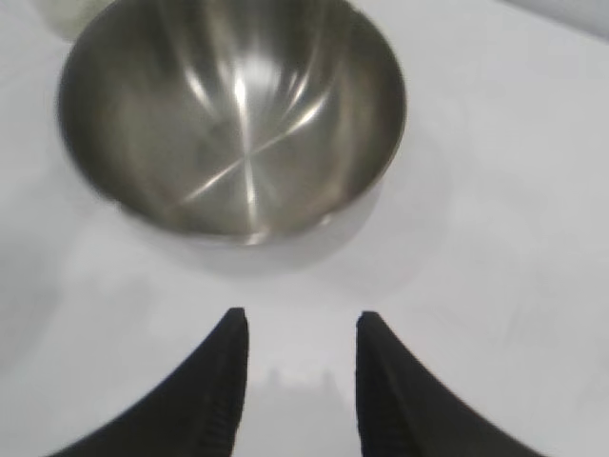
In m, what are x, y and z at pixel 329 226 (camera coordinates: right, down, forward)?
(0.013, 0.005, 0.282)

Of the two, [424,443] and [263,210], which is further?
[263,210]

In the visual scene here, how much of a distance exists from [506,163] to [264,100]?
0.15 meters

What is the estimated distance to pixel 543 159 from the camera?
0.953ft

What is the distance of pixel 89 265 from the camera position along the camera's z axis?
0.920ft

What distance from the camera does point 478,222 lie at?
11.06 inches

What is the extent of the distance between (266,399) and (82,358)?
0.336ft

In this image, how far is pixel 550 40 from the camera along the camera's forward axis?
31.3 centimetres

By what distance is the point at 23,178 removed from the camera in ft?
0.97

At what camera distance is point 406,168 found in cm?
29.2

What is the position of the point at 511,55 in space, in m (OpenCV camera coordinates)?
(0.129, -0.103, 0.311)

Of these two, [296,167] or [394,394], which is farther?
[296,167]

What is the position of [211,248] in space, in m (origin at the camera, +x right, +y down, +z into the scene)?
(-0.055, 0.018, 0.281)

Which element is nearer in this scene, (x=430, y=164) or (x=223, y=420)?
(x=223, y=420)

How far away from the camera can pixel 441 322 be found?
266 mm

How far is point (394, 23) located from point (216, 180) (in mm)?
156

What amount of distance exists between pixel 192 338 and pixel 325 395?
0.256 feet

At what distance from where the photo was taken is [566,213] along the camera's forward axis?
0.28m

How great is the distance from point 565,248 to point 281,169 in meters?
0.17

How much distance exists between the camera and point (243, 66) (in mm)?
301

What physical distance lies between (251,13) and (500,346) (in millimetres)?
237
